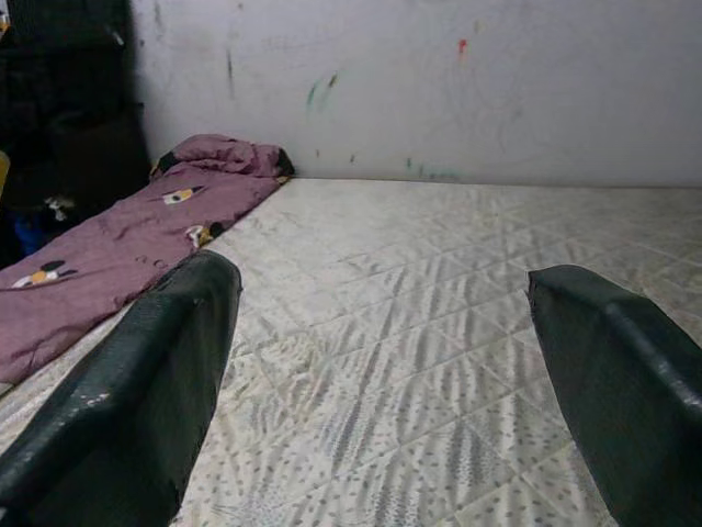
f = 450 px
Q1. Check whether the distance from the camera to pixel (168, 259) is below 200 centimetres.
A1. Yes.

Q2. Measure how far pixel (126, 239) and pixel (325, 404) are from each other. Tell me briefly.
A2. About 78.1 centimetres.

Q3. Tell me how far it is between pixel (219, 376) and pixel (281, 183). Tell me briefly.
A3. Best guess: 143.9 centimetres.

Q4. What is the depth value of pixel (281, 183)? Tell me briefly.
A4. Around 148.8 centimetres.

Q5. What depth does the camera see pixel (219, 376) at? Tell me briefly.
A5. 9.0 centimetres or so.

